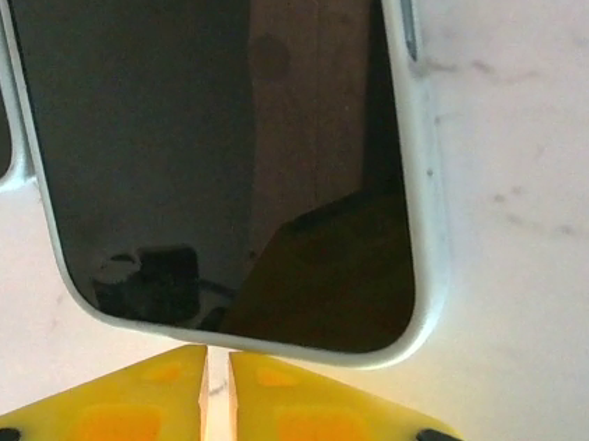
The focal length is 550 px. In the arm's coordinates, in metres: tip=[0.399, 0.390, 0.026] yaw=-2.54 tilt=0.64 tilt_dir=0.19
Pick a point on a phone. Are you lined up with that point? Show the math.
Phone: pixel (191, 76)
Going straight down, the gripper lands at: (249, 352)
Offset right in the picture ≈ -0.003 m
Offset up in the picture ≈ 0.051 m
Picture right, in the arm's axes = (cos(yaw), sin(yaw)) = (cos(-2.54), sin(-2.54)) = (-0.824, -0.566)
Picture up, in the arm's axes = (-sin(yaw), cos(yaw)) = (0.566, -0.824)
Move = offset right × picture right + offset up × picture up = -0.003 × (-0.824, -0.566) + 0.051 × (0.566, -0.824) = (0.031, -0.040) m
Target = tip + move = (0.399, 0.390) + (0.031, -0.040) = (0.430, 0.350) m
Length of the move = √(0.031² + (-0.040)²) = 0.051 m
Lined up (within 0.02 m)? 0.051 ≥ 0.02, so no
